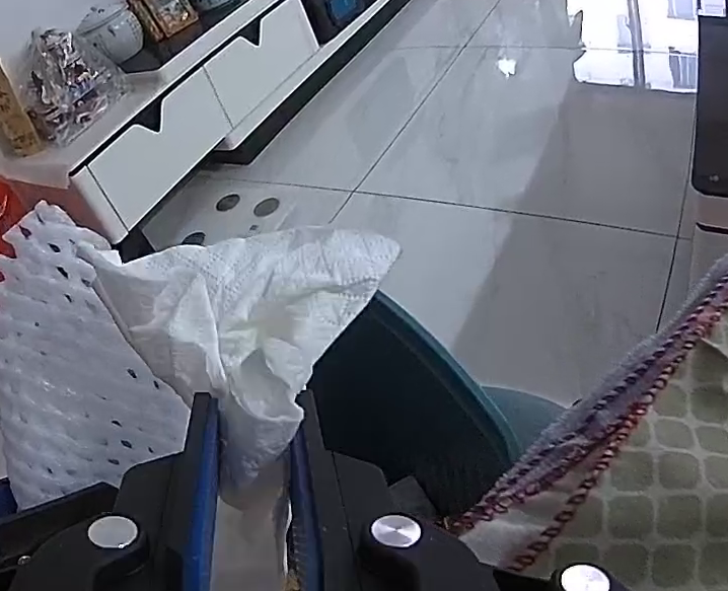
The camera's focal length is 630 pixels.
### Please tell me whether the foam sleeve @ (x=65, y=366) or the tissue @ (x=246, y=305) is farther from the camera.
The foam sleeve

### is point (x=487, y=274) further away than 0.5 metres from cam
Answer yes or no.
Yes

